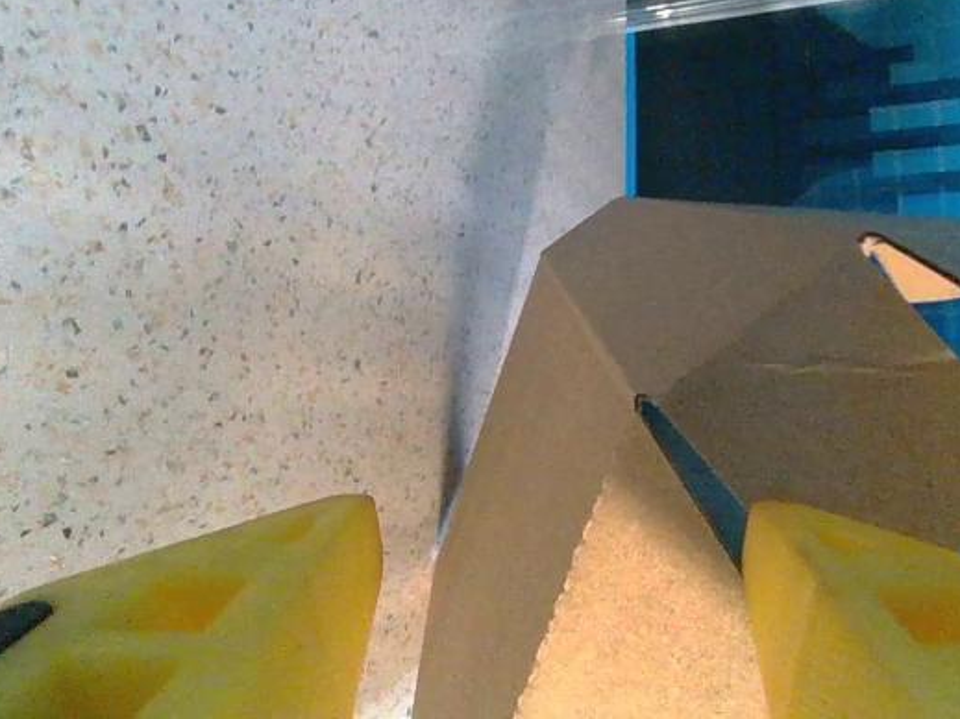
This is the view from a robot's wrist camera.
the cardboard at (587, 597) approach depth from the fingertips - 1.0 in
